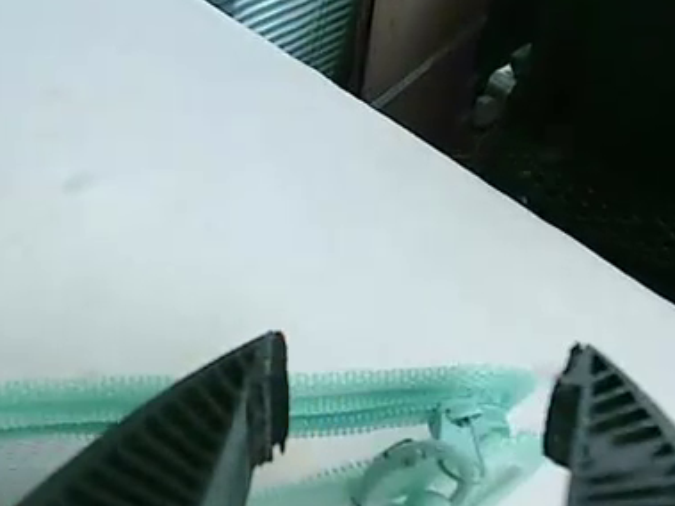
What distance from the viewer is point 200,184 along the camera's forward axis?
499mm

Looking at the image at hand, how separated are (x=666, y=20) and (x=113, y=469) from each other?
2.005ft

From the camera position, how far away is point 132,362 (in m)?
0.407

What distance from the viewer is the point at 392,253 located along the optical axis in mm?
499

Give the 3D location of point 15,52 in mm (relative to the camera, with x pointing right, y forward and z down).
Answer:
(-218, 534, -135)

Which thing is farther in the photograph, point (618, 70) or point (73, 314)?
point (618, 70)

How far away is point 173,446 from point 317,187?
42.2 centimetres

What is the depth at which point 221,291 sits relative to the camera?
45.3 cm

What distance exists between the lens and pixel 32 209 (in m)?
0.454

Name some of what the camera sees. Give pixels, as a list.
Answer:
- teal zipper track (105, 398)

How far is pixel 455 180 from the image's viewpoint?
21.63 inches

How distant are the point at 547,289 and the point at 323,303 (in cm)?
14.2

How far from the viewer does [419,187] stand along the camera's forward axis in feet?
1.768

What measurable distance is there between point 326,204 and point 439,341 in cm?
11.6

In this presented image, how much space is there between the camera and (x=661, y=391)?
0.466 metres

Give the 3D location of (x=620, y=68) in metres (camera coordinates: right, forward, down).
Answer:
(0.231, 0.665, -0.151)

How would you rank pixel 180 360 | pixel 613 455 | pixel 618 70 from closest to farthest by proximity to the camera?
pixel 613 455, pixel 180 360, pixel 618 70

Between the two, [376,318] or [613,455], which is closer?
[613,455]
